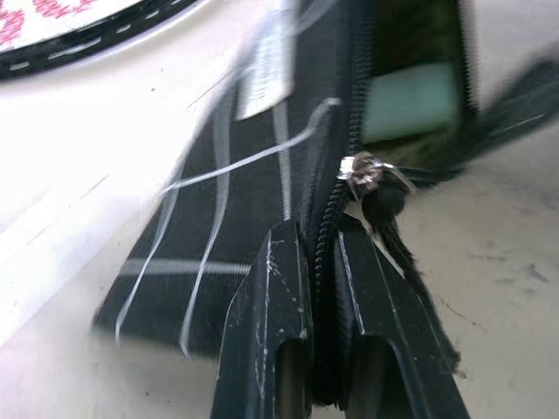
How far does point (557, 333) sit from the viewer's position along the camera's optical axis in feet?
0.374

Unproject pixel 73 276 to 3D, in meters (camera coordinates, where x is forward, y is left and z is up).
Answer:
(0.164, 0.099, -0.032)

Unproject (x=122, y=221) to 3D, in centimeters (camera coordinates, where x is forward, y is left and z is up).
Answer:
(17.9, 8.2, -0.6)

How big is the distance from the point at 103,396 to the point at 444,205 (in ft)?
0.518

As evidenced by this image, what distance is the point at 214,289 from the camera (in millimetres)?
112

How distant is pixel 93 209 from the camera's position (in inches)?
7.39

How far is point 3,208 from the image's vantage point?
0.199 meters

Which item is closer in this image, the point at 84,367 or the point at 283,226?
the point at 283,226

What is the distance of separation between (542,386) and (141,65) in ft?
1.000

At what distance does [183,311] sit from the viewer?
118 mm

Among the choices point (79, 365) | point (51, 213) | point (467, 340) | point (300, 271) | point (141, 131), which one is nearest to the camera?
point (300, 271)

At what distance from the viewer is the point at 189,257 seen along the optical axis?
13.0 centimetres

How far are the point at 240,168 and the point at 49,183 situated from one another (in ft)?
0.468

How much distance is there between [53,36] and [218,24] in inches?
5.33

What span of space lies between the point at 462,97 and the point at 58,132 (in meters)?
0.245

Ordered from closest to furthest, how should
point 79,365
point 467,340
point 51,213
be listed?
1. point 467,340
2. point 79,365
3. point 51,213

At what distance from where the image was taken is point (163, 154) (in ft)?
0.673

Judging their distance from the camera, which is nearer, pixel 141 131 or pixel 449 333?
pixel 449 333

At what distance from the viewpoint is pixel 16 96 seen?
0.271 metres

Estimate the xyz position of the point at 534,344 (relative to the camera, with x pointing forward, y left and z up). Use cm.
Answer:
(11.3, -8.5, -4.5)

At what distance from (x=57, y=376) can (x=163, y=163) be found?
116 mm

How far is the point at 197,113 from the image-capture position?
0.734 ft

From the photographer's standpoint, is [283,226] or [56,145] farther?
[56,145]
